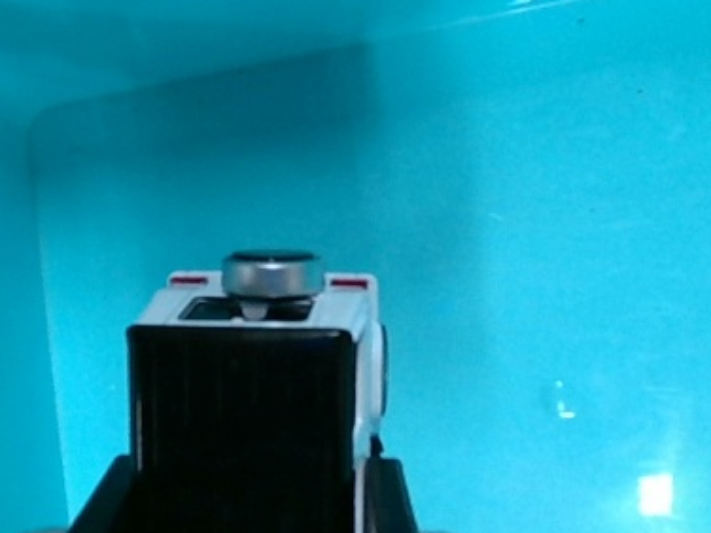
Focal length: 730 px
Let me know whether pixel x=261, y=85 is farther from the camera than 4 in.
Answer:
Yep
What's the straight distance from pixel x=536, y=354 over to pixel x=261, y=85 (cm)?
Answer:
Approx. 11.2 cm
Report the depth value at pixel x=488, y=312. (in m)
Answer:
Approx. 0.208 m
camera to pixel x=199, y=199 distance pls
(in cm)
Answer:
Approx. 22.1 cm
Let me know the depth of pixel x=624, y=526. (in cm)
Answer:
Approx. 20.6 cm
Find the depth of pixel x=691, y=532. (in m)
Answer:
Approx. 0.204 m
